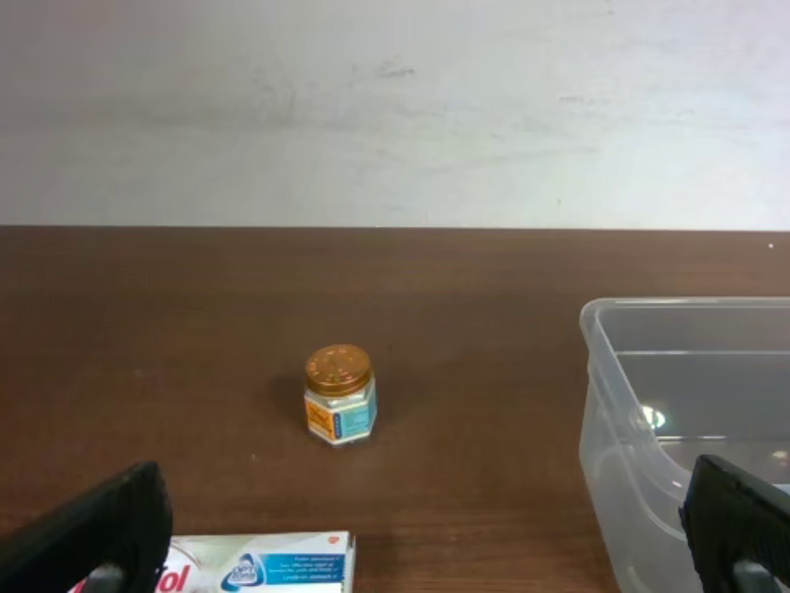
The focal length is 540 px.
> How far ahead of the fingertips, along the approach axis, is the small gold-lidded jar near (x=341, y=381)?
19.3 cm
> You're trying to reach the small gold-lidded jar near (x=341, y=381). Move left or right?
left
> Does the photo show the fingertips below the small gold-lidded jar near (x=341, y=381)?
yes
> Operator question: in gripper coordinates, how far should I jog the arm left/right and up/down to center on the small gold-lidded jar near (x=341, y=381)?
5.5 cm to the left, 11.2 cm down
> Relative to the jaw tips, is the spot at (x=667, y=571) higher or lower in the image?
lower
